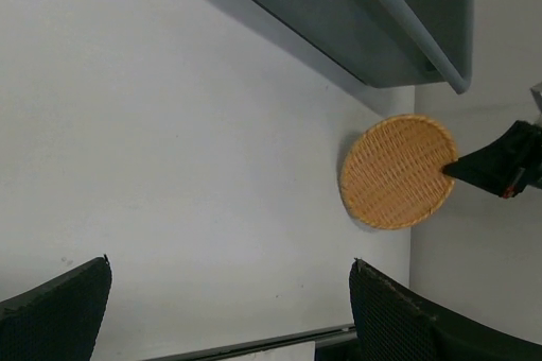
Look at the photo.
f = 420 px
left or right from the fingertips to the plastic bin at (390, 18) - right
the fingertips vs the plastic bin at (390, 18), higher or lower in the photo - lower
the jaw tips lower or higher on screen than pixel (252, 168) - lower
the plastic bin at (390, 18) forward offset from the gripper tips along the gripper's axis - 37.4 centimetres
